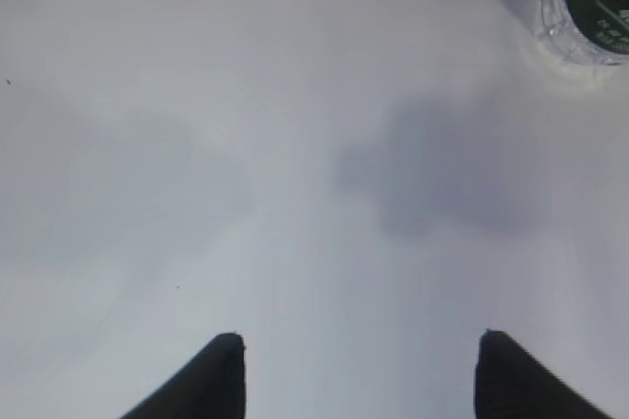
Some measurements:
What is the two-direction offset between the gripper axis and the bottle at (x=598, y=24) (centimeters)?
right 9.7 cm / up 7.1 cm

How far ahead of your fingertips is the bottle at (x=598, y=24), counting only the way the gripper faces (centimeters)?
approx. 13.6 cm

